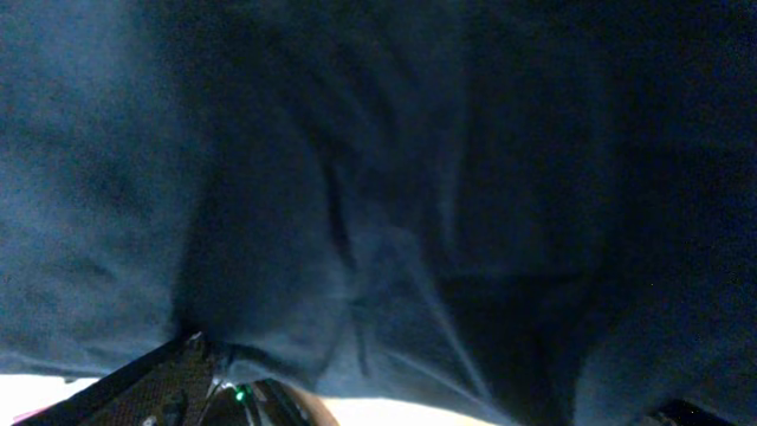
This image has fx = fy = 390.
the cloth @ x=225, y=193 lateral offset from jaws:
left: 4.4 cm
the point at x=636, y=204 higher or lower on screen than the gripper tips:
higher
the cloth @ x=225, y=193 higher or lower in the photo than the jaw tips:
higher
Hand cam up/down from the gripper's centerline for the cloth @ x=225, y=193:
up
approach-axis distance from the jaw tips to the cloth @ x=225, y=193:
3.3 cm
